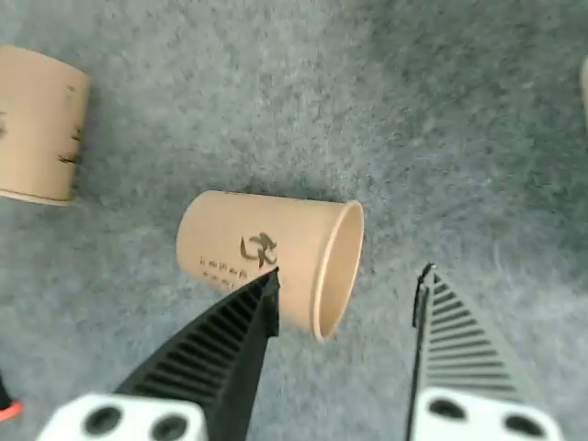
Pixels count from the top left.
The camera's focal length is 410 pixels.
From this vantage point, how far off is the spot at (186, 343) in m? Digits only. 0.097
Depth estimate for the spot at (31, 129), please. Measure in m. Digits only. 0.243
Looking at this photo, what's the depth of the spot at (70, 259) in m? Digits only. 0.300
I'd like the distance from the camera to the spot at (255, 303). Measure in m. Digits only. 0.117
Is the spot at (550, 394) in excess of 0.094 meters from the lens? yes
